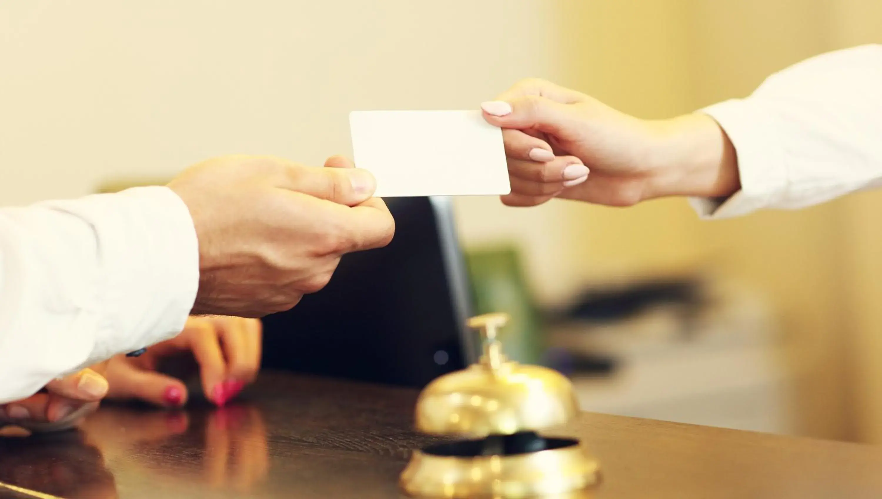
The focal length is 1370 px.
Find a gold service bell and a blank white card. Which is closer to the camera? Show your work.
Gold service bell: pixel (497, 430), depth ≈ 57.1 cm
Blank white card: pixel (430, 153), depth ≈ 72.6 cm
Depths: 57.1 < 72.6
Closer: gold service bell
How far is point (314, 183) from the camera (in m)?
0.71
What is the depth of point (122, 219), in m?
0.66
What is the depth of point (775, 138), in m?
0.91
